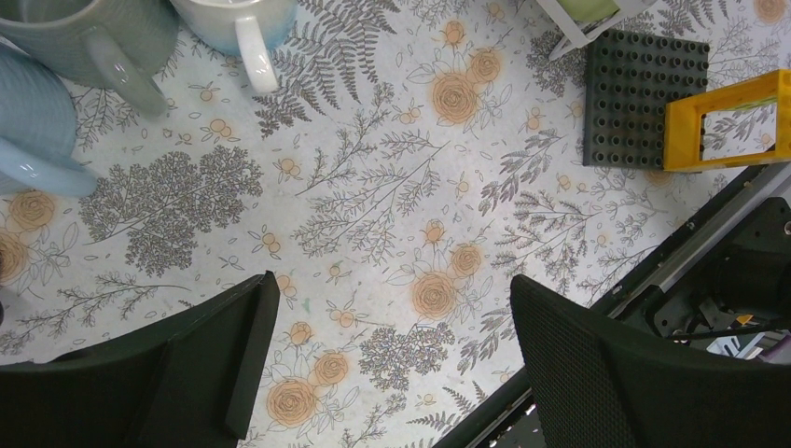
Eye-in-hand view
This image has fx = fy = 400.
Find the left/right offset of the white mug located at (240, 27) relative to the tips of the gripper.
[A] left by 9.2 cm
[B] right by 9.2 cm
A
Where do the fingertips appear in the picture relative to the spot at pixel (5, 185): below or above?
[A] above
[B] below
B
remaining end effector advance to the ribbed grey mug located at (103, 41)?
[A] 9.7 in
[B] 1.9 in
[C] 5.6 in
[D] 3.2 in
C
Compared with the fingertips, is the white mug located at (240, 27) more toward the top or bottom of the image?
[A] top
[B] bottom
A
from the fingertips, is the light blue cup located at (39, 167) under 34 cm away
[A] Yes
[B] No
A
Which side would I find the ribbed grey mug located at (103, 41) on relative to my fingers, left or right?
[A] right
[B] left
B
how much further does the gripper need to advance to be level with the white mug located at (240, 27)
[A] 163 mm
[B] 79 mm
A
